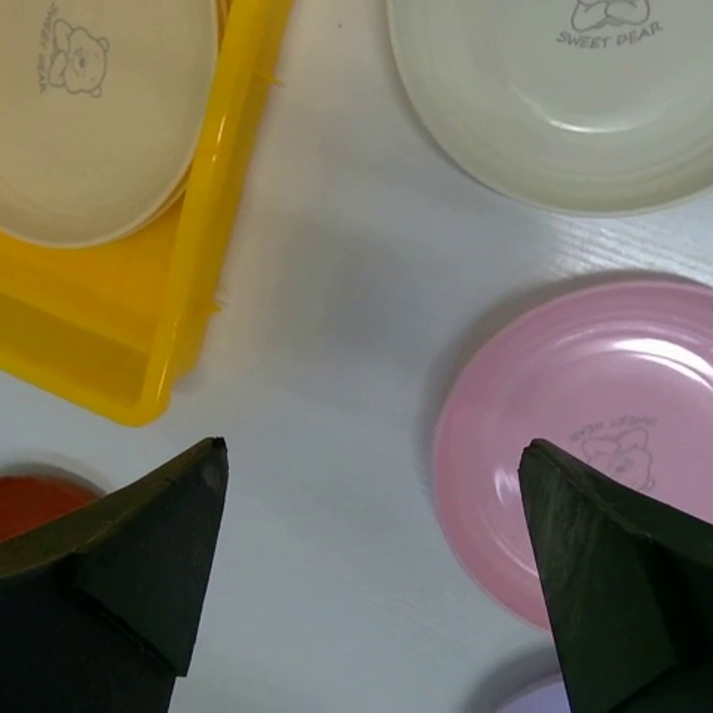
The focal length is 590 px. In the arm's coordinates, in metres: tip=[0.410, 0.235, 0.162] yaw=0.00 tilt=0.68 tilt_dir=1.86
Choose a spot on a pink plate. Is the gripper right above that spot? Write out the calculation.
Pink plate: pixel (642, 431)
Spot straight below the gripper: (447, 337)
Gap right in the picture ≈ 0.103 m
Gap up in the picture ≈ -0.046 m
Picture right, in the arm's axes = (cos(yaw), sin(yaw)) = (cos(0.00), sin(0.00)) = (1.000, 0.000)
Picture up, in the arm's axes = (-sin(yaw), cos(yaw)) = (0.000, 1.000)
Move = gap right × picture right + gap up × picture up = 0.103 × (1.000, 0.000) + (-0.046) × (0.000, 1.000) = (0.103, -0.046) m
Goal = tip + move = (0.410, 0.235) + (0.103, -0.046) = (0.513, 0.189) m
Length of the move = √(0.103² + (-0.046)²) = 0.113 m
Lined up (within 0.02 m)? 0.113 ≥ 0.02, so no
